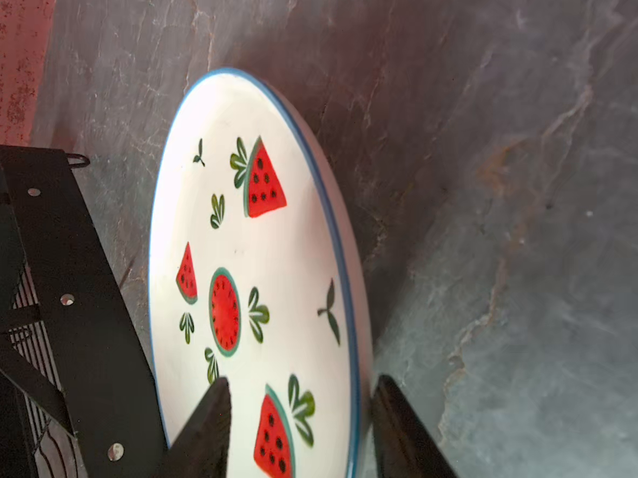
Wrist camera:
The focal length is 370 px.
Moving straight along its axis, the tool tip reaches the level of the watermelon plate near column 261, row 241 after 83 mm.
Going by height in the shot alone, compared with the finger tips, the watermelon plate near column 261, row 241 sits higher.
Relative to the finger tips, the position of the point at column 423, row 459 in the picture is lower.
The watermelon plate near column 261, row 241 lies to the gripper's left.
